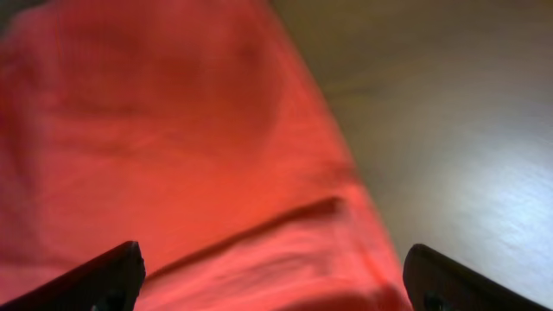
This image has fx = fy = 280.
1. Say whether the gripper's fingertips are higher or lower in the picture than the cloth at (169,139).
In the picture, the gripper's fingertips appear lower than the cloth at (169,139).
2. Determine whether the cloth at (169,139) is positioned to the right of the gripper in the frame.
No
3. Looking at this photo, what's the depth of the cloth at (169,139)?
The camera sees the cloth at (169,139) at a depth of 22.2 cm.
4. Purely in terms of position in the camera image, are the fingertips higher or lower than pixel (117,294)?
In the camera image, the fingertips appear higher than pixel (117,294).
